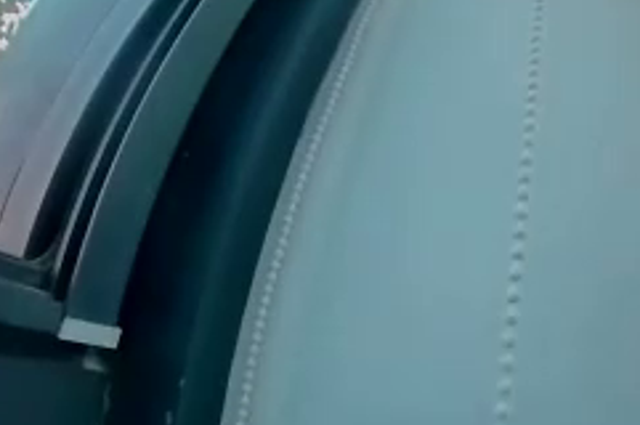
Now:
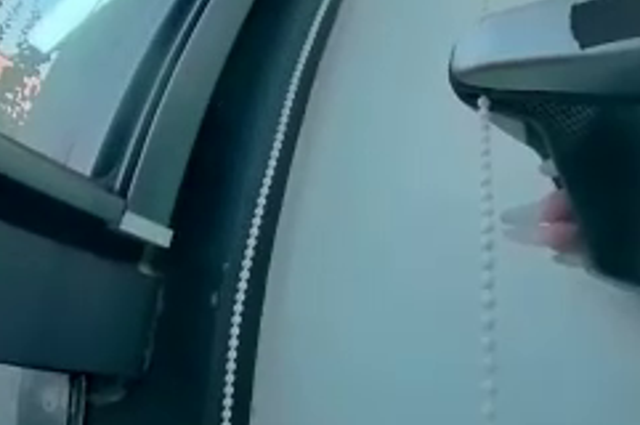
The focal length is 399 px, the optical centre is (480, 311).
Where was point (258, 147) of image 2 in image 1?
[228, 228]
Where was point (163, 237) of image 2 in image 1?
[109, 339]
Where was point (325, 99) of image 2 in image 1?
[313, 163]
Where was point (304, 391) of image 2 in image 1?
out of view
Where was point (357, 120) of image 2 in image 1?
[349, 204]
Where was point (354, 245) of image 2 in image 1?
[334, 369]
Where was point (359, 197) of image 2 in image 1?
[344, 309]
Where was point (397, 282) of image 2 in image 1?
out of view
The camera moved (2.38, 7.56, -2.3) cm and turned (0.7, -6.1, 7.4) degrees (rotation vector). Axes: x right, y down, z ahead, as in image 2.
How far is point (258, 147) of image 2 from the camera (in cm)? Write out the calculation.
Same point in image 1: (228, 228)
Lens distortion: too large to triangulate
Estimated depth ~ 21.5 cm
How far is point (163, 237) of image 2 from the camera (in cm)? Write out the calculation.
Same point in image 1: (109, 339)
Lens distortion: too large to triangulate
Estimated depth ~ 18.6 cm
